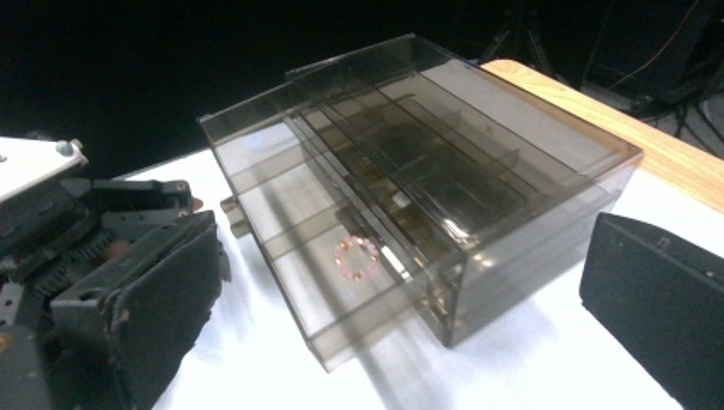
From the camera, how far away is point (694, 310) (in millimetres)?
64

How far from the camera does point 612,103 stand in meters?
1.42

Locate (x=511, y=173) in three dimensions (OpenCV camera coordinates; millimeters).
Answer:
(122, -25, 302)

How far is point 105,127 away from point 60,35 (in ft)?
0.85

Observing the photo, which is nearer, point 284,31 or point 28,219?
point 28,219

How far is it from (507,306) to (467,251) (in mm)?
106

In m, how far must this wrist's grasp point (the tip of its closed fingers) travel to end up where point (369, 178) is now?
0.13

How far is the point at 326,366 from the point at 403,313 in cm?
4.5

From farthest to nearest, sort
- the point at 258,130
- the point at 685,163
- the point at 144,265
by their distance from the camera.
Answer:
the point at 685,163 → the point at 258,130 → the point at 144,265

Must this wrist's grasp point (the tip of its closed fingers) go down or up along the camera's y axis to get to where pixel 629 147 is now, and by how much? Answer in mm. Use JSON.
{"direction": "up", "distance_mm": 39}

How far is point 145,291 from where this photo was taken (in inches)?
2.45

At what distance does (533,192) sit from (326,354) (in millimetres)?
205

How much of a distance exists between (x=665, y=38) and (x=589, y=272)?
158.6 centimetres

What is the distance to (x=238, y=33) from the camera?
42.00 inches

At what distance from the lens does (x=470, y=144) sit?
0.34 m

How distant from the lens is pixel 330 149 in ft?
0.88

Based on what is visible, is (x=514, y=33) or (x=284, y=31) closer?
(x=284, y=31)

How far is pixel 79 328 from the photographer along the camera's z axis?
55 mm

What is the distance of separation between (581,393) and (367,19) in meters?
1.31

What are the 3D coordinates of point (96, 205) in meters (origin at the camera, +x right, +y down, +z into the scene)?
(-0.159, 0.001, 0.222)

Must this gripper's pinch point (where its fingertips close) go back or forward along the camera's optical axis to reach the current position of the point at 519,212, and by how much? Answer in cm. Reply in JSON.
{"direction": "forward", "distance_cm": 7.1}

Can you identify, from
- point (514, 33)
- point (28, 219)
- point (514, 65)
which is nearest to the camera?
point (28, 219)

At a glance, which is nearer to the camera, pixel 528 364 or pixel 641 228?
pixel 641 228

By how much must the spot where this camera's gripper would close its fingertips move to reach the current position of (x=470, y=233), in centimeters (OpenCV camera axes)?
(4.4, 0.7, 6.6)

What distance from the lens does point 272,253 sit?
219 mm

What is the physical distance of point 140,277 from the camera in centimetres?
6.2

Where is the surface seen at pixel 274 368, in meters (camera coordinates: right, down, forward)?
(-0.059, 0.110, 0.248)
